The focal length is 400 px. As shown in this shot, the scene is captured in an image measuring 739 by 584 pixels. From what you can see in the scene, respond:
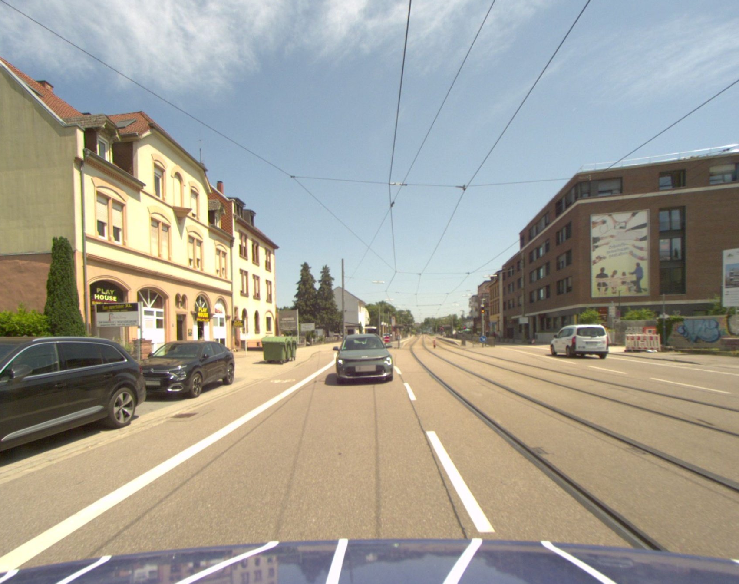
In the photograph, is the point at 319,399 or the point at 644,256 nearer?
the point at 319,399

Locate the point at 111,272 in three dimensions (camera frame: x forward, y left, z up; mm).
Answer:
(17908, 12122, 890)

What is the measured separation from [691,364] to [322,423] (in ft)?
57.0

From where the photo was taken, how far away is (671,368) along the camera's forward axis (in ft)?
50.5

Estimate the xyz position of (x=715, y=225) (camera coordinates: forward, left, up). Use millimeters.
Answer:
(40171, -31921, 5871)

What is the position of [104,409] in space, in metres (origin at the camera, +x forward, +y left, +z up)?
(6.35, 4.62, -2.03)

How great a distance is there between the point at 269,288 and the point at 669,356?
33.4m

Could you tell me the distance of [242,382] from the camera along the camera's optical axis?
46.3ft

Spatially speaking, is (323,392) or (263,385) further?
(263,385)

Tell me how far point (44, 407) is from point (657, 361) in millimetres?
22739

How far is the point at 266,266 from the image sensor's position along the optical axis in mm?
40897

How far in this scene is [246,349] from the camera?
33042mm

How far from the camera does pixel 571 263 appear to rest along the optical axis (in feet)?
148

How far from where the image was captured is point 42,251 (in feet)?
52.6

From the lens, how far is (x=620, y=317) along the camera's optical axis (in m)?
33.1

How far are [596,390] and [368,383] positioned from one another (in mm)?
6162

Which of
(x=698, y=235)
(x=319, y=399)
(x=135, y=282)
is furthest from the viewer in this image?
(x=698, y=235)

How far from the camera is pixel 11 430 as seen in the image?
4.64 metres

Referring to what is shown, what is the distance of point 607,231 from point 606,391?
37.6 metres

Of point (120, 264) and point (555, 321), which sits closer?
point (120, 264)

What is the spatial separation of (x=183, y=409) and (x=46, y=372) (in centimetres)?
407

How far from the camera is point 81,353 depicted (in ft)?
20.9

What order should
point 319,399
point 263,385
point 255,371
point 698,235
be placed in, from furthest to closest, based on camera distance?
point 698,235, point 255,371, point 263,385, point 319,399
